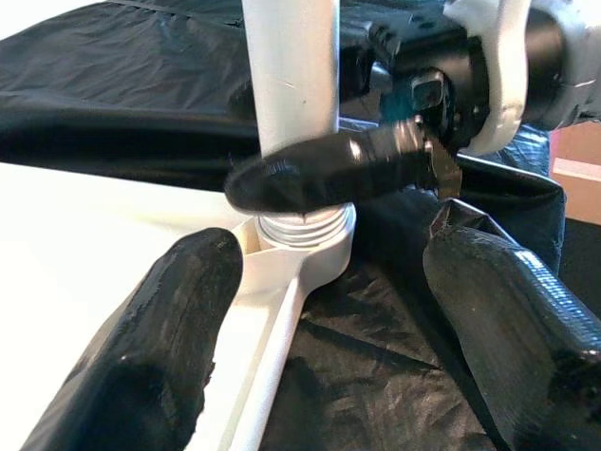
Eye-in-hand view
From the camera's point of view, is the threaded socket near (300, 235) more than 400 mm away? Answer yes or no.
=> No
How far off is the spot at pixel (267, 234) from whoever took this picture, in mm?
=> 205 mm
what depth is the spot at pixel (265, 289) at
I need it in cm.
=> 20.8 cm
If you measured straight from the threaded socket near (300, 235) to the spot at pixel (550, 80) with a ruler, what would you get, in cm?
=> 12.6 cm
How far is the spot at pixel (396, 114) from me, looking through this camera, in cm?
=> 16.6 cm
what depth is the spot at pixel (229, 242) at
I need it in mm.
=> 93 mm
